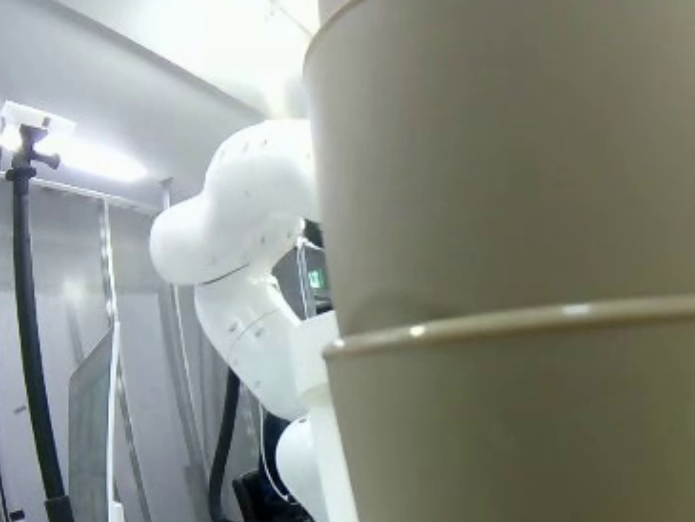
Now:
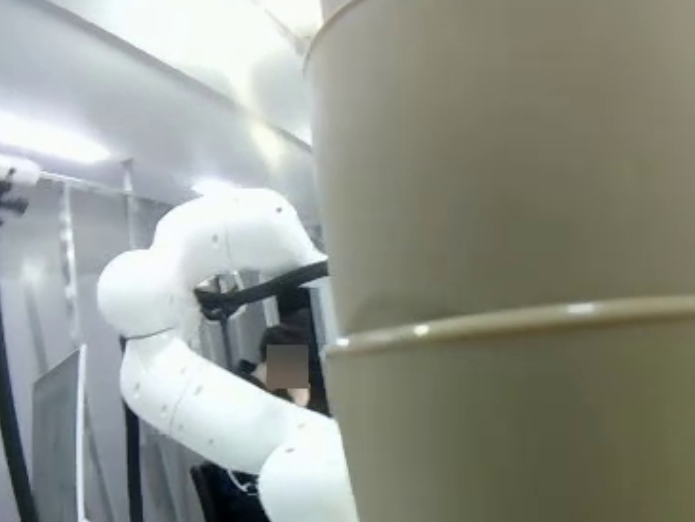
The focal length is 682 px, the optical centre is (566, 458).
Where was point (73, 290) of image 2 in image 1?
[113, 305]
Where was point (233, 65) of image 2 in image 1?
[266, 81]
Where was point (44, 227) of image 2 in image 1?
[85, 245]
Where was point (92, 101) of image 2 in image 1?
[129, 118]
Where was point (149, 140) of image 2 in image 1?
[187, 157]
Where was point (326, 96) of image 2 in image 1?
on the gripper
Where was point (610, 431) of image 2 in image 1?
moved
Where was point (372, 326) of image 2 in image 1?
on the gripper
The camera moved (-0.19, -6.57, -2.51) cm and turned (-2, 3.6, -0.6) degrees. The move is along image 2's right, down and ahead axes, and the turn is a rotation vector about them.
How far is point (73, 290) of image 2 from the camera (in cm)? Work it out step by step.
In image 1: (113, 305)
Lens distortion: too large to triangulate
Depth by eye ~ 334.1 cm
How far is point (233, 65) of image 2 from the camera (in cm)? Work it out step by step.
In image 1: (266, 81)
Lens distortion: too large to triangulate
Depth by eye ~ 272.7 cm
